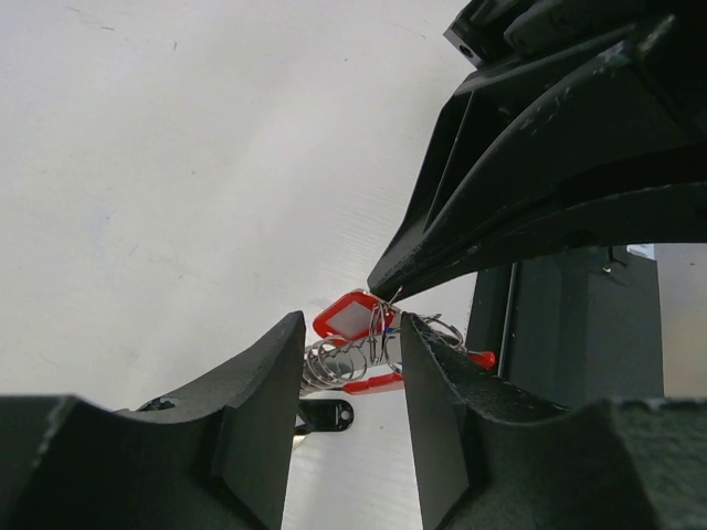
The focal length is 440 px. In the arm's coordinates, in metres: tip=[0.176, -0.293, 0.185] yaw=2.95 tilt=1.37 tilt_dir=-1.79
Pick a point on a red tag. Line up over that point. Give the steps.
Red tag: at (347, 317)
Where the gripper would land: (338, 351)
Error right in the picture ≈ 0.002 m
Error up in the picture ≈ 0.011 m
Picture right, in the arm's axes = (cos(yaw), sin(yaw)) = (cos(2.95), sin(2.95)) = (-0.982, 0.190)
Picture up, in the arm's axes = (-sin(yaw), cos(yaw)) = (-0.190, -0.982)
Move = error right * picture right + error up * picture up = 0.002 * (-0.982, 0.190) + 0.011 * (-0.190, -0.982) = (-0.004, -0.010) m
Target = tip + move = (0.176, -0.293) + (-0.004, -0.010) = (0.172, -0.303) m
Length of the move = sqrt((-0.004)^2 + (-0.010)^2) = 0.011 m
Lined up to begin with (within 0.02 m)? 0.011 < 0.02, so yes
